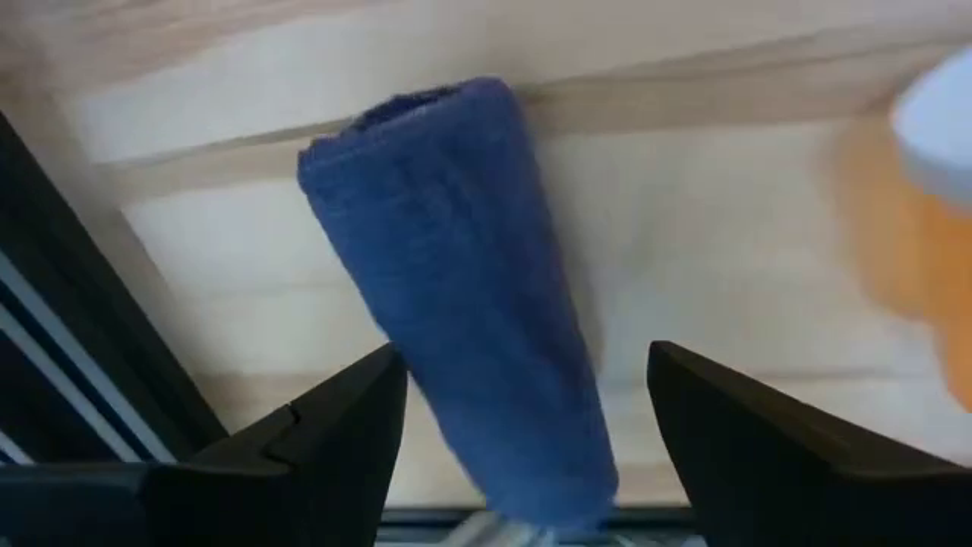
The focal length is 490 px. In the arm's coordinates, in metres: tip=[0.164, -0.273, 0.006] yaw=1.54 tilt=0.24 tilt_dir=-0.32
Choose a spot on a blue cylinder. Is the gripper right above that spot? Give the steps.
Blue cylinder: at (457, 289)
Spot straight below the gripper: (534, 364)
Error right in the image ≈ -0.015 m
Error up in the image ≈ 0.028 m
Image right, in the arm's axes = (cos(yaw), sin(yaw)) = (cos(1.54), sin(1.54)) = (0.031, 1.000)
Image up, in the arm's axes = (-sin(yaw), cos(yaw)) = (-1.000, 0.031)
Move = error right × image right + error up × image up = -0.015 × (0.031, 1.000) + 0.028 × (-1.000, 0.031) = (-0.028, -0.014) m
Goal = tip + move = (0.164, -0.273) + (-0.028, -0.014) = (0.136, -0.287) m
Distance to move = √((-0.028)² + (-0.014)²) = 0.031 m
Lined up (within 0.02 m)? 0.031 ≥ 0.02, so no
